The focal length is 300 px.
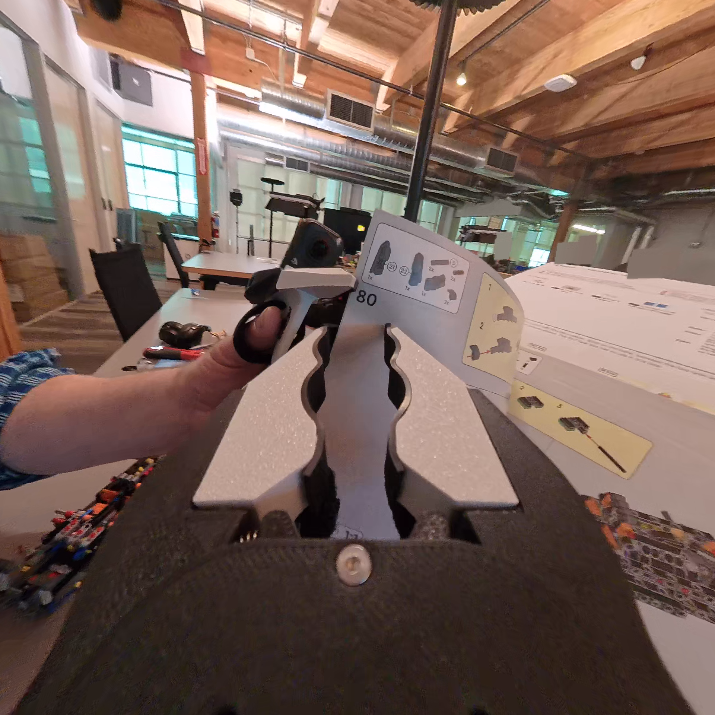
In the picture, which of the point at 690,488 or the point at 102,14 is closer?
the point at 690,488

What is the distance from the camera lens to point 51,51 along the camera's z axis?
3.062m

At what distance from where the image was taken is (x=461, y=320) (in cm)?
15.9

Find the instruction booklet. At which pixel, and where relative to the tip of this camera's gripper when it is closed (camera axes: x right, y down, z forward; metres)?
(418, 294), offset (0.030, -0.017, -0.002)

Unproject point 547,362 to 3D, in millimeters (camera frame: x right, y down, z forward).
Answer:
(178, 5, 280)

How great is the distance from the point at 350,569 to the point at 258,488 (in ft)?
0.083

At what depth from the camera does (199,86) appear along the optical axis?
13.124 feet

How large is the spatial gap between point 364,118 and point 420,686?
526.4 centimetres

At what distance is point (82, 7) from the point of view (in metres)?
3.440

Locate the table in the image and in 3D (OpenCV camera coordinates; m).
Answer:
[209,305], at (-0.726, -0.252, 1.468)

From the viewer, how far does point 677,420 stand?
21.1 cm

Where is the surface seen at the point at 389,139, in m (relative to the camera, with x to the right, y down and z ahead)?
(0.484, -3.279, 4.511)

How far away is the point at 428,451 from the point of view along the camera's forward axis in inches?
2.90

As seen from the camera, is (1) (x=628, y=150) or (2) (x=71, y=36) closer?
(2) (x=71, y=36)

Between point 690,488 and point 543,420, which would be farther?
point 543,420

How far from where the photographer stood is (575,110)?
421.3 centimetres

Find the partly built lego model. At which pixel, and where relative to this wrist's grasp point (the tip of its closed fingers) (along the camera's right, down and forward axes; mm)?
[66,542], offset (-328, 222, 185)

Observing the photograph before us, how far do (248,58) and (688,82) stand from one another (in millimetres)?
5111

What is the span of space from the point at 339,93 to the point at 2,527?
16.696 feet

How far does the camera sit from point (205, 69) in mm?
3953
